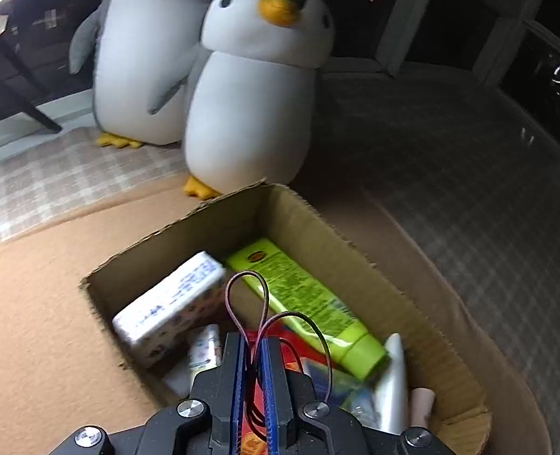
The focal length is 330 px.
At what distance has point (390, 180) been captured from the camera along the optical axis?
42.7 cm

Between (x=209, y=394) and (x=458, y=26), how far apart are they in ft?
3.83

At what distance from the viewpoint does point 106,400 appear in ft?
0.61

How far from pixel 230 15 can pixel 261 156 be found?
0.389 feet

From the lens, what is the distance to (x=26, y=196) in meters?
0.28

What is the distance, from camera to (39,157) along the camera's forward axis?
1.044 ft

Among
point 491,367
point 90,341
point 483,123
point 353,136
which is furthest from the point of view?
point 483,123

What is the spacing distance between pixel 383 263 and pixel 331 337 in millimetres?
140

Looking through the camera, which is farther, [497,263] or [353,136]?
[353,136]

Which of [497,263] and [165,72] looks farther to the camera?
[497,263]

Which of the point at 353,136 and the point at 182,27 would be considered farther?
the point at 353,136

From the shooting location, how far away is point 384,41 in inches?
26.64

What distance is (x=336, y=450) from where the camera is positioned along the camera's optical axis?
60 mm

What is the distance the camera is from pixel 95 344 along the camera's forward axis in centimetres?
21.0

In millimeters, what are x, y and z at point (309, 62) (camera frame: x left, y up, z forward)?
(-25, 130, 238)

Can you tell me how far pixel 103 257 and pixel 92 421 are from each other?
0.455 ft

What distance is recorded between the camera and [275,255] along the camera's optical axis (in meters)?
0.27

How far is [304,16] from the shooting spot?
208mm

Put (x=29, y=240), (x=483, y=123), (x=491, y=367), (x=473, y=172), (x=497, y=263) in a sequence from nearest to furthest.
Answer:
(x=29, y=240)
(x=491, y=367)
(x=497, y=263)
(x=473, y=172)
(x=483, y=123)

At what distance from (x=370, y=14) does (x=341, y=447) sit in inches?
30.25

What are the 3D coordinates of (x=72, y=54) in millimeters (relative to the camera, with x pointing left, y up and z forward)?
(228, 205, 286)

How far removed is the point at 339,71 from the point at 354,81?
1.64 inches

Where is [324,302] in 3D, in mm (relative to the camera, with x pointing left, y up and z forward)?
(-33, -55, 239)
